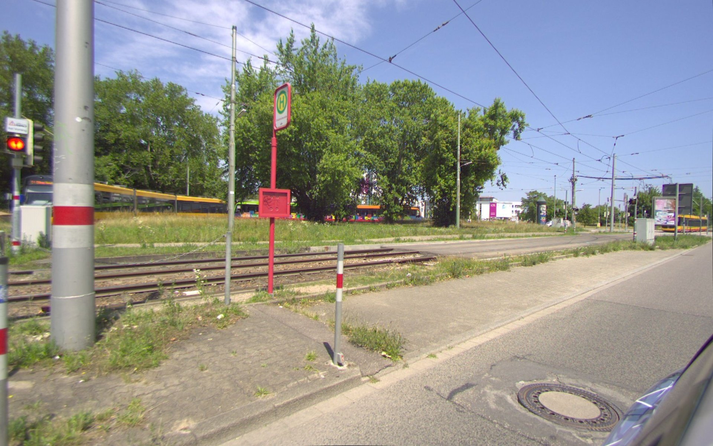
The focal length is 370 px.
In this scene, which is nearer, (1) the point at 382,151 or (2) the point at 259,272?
(2) the point at 259,272

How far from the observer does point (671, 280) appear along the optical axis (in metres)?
9.68

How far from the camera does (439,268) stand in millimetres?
8923

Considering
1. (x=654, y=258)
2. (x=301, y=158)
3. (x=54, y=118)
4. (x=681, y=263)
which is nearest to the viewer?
(x=681, y=263)

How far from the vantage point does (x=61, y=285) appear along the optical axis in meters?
7.39

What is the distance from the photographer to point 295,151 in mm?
35106

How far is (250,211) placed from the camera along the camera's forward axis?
2396 inches

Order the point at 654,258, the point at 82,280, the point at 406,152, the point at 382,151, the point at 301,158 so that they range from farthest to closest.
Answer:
1. the point at 382,151
2. the point at 406,152
3. the point at 301,158
4. the point at 654,258
5. the point at 82,280

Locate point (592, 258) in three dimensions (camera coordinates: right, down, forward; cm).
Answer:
(932, 147, 1428)

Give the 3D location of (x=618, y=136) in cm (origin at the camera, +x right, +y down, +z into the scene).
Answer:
(1531, -456, 2116)

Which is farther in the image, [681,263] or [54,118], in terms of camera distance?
[54,118]

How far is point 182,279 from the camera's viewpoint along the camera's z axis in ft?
24.7

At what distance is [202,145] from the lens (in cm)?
6833

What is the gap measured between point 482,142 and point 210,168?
151 feet

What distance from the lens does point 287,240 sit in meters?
15.4

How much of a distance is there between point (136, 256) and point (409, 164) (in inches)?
1680

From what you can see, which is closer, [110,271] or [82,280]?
[82,280]

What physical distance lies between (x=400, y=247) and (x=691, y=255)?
45.7 feet

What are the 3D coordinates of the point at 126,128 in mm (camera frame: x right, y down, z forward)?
(-35513, -13656, 57964)

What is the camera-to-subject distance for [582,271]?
10.7m

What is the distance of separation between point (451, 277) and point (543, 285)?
199cm

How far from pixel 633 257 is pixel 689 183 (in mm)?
20098

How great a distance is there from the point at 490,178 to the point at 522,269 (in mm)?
28973
